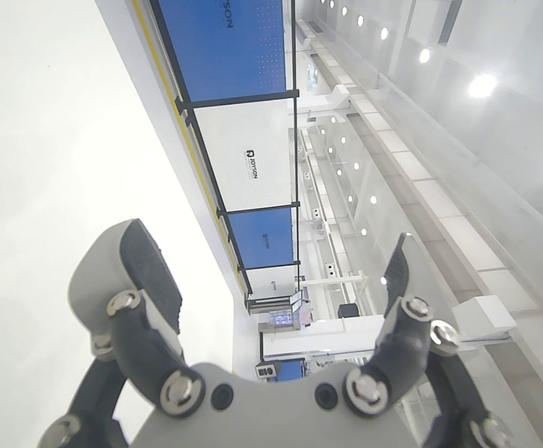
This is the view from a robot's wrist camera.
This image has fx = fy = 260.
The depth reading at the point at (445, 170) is 4.12 m.
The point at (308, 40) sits 7.54 m from the camera.
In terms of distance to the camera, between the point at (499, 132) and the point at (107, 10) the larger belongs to the point at (499, 132).
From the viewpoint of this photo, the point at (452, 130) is 3.97 m away.
